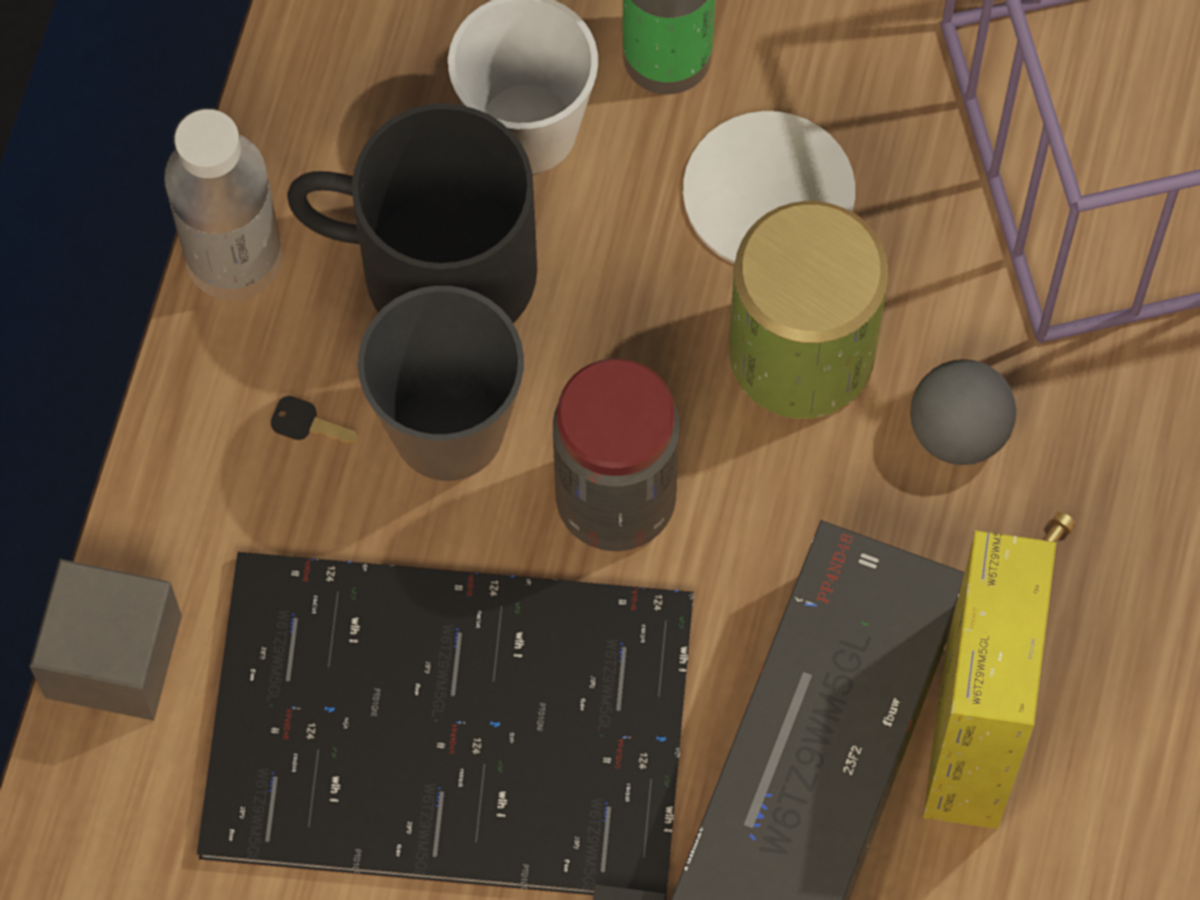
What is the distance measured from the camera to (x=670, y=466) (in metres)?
1.866

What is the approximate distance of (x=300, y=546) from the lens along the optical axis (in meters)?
1.943

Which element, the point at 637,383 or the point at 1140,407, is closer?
the point at 637,383

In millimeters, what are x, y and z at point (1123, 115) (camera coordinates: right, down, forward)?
(270, -173, 2024)

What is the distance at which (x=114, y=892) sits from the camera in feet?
6.175

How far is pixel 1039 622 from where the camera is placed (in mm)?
1742

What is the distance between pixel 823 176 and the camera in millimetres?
2008

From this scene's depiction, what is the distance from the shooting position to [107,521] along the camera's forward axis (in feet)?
6.393

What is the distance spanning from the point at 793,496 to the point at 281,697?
0.273 m

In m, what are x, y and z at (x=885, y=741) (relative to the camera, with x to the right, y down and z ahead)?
(0.133, 0.136, 1.832)

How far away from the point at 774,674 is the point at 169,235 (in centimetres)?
97.3

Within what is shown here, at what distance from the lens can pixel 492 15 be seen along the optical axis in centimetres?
196.7

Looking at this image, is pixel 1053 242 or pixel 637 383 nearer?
pixel 637 383

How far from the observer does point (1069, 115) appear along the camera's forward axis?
6.642 ft

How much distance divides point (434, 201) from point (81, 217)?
75.6 centimetres

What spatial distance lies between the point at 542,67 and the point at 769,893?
1.518ft

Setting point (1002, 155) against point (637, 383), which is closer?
point (637, 383)
